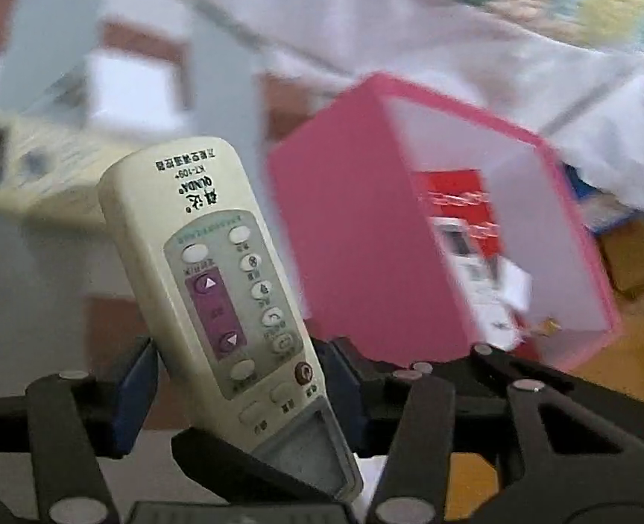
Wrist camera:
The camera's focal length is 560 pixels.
How far is it from the point at (610, 170) over to the point at (114, 156), in m? Format: JSON

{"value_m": 0.579}

distance camera the point at (373, 46)
Use m. Format: JSON

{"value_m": 0.455}

Please tell me the depth of the point at (3, 225) as seen from the camera. Use m. Format: JSON

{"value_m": 0.241}

Which is closer to where the photo was taken from, the point at (201, 416) or the point at (610, 170)? Format: JSON

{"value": "point at (201, 416)"}

From this vantage point, how far off is the point at (4, 13), in m? Format: JSON

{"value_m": 0.280}

